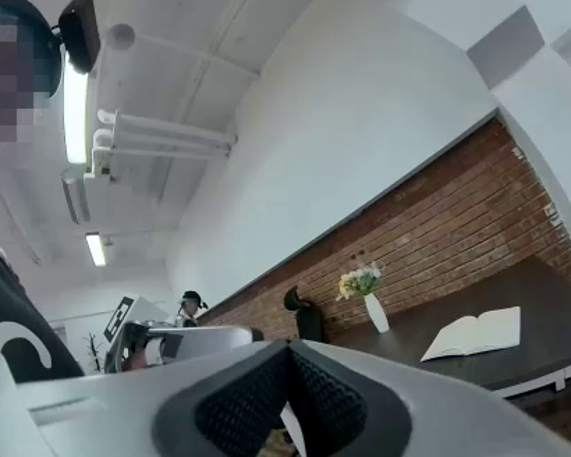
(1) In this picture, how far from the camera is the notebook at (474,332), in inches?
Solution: 17.3 in
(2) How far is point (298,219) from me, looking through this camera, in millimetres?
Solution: 1449 mm
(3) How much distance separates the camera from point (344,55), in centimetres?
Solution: 109.0 cm
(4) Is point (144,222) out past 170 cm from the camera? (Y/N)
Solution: Y
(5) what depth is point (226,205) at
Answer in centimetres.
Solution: 216.5 cm
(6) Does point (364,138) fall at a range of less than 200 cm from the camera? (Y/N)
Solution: Y
